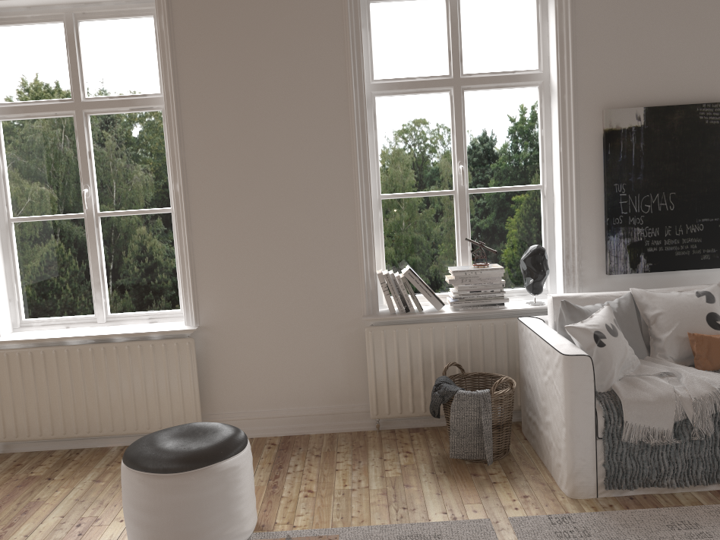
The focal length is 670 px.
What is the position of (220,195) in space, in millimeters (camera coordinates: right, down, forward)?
(-773, -413, 3730)

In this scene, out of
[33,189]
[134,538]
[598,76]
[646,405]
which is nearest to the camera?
[134,538]

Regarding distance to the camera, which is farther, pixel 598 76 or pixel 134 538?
pixel 598 76

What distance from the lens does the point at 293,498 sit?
10.1 feet

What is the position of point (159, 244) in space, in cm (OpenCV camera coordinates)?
(-118, -15, 397)

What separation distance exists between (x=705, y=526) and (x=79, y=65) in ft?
12.6

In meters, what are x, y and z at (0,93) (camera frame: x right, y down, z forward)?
(-2.07, -1.02, 3.86)

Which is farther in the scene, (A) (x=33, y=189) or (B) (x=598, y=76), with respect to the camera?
(A) (x=33, y=189)

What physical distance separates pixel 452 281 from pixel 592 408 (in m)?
1.15

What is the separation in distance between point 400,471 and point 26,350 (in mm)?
2167

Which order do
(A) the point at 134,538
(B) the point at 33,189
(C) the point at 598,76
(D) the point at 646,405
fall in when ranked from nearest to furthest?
(A) the point at 134,538
(D) the point at 646,405
(C) the point at 598,76
(B) the point at 33,189

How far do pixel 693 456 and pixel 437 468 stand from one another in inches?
44.8

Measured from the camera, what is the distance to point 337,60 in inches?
143

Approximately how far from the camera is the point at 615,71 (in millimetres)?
3659

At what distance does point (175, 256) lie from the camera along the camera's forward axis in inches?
156

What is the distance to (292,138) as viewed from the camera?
12.1 ft

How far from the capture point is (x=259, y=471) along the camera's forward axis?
3406 mm

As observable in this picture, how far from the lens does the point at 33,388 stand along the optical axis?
377cm

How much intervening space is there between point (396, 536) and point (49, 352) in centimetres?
223

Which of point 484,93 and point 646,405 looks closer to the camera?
point 646,405

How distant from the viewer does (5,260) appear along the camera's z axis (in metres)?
3.94

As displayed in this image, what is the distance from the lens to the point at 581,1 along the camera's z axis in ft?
11.9

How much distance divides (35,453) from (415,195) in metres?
2.63
